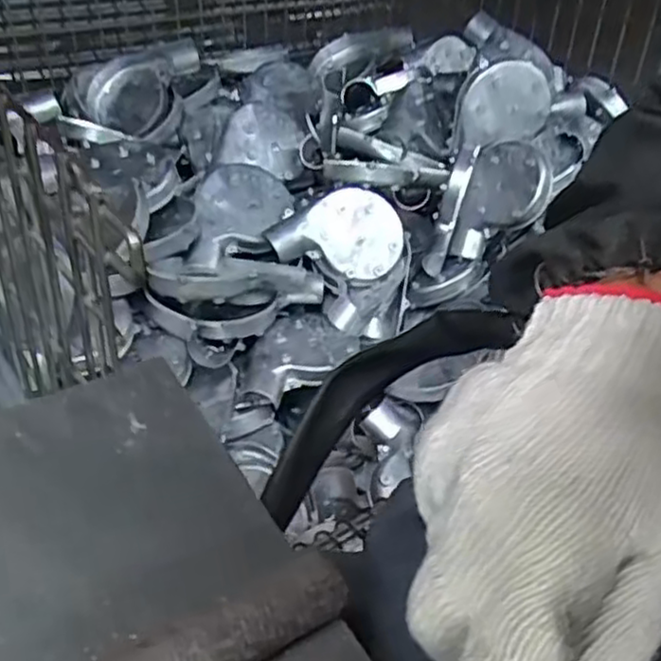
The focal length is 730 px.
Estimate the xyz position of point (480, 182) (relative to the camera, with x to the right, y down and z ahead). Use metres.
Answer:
(0.240, -0.237, 1.155)

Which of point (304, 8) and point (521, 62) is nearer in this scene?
point (521, 62)

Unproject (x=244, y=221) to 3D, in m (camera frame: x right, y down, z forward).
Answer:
(-0.127, -0.162, 1.079)

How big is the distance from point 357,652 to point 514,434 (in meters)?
0.159

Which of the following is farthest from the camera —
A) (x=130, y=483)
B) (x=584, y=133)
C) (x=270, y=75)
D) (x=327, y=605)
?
(x=270, y=75)

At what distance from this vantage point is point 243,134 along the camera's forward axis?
1.148 metres

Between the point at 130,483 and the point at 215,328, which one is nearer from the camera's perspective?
the point at 130,483

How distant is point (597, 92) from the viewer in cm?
128.9

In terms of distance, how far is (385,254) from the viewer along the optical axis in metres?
1.102

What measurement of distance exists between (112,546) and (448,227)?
0.860m

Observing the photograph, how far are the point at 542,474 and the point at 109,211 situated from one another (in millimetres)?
279

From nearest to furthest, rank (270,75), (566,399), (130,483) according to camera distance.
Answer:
1. (566,399)
2. (130,483)
3. (270,75)

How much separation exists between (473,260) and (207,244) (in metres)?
0.429

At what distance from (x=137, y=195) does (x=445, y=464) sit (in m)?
0.808

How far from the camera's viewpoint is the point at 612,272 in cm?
27.7

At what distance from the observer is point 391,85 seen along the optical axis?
4.119 feet

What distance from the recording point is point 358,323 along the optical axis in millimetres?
1090

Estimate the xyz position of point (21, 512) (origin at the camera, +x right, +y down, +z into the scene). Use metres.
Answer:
(-0.158, 0.093, 0.374)

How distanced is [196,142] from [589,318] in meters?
1.062

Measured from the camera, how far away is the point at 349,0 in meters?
1.643

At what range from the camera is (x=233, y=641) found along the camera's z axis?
0.297 metres

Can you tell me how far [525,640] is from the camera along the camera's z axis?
0.626 ft

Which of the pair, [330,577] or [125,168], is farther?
[125,168]
